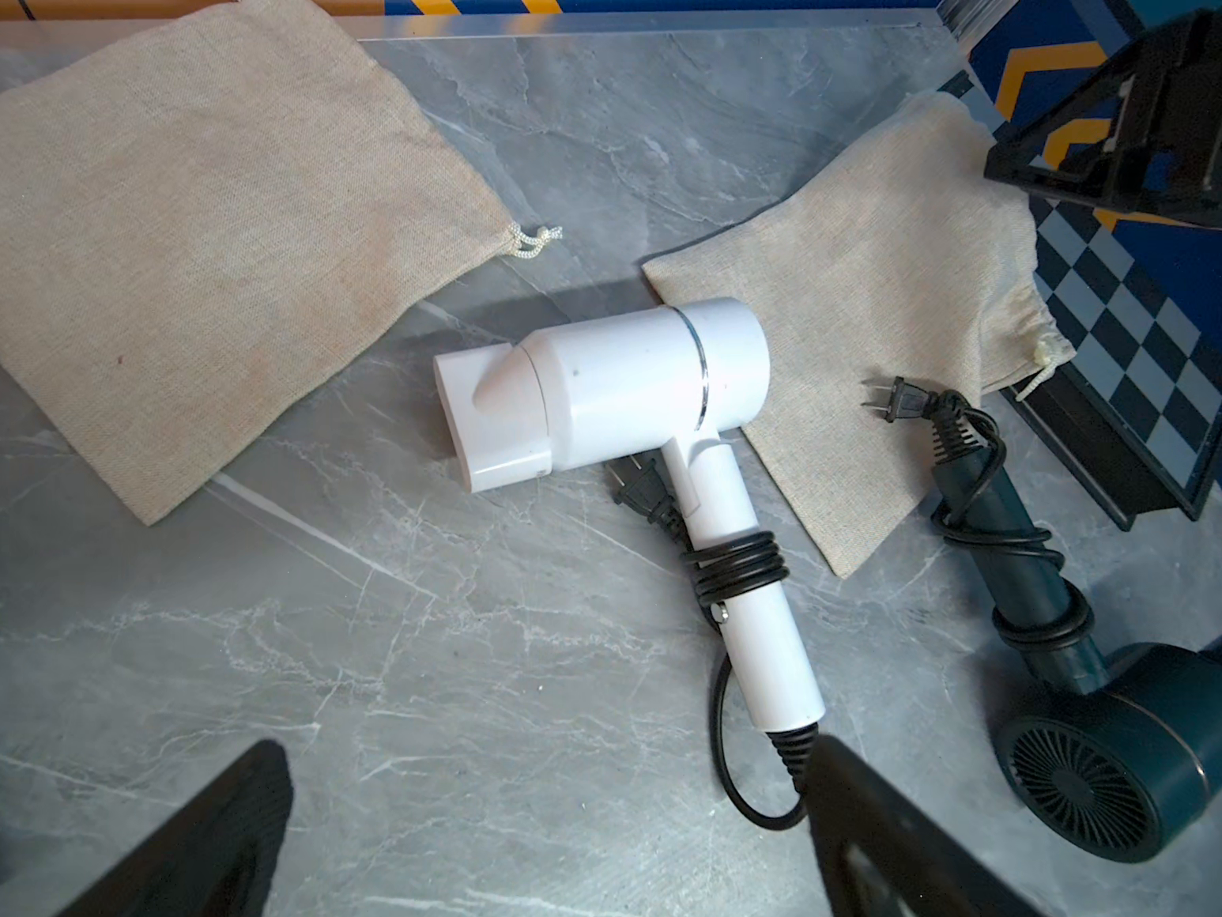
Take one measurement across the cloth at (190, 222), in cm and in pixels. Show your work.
Actual span: about 20.4 cm
Opposite edges: (71, 65), (314, 386)
Span in pixels = sqrt((314 - 71)^2 + (386 - 65)^2) = 403 px
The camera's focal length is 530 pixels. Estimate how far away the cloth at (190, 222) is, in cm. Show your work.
Distance from the camera = focal length * actual span / span in pixels = 530 * 20.4 / 403 = 26.8 cm
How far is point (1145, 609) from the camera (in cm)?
36.8
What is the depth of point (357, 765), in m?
0.228
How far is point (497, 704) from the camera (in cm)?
24.8
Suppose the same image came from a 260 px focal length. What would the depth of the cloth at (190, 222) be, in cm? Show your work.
Distance from the camera = focal length * actual span / span in pixels = 260 * 20.4 / 403 = 13.2 cm
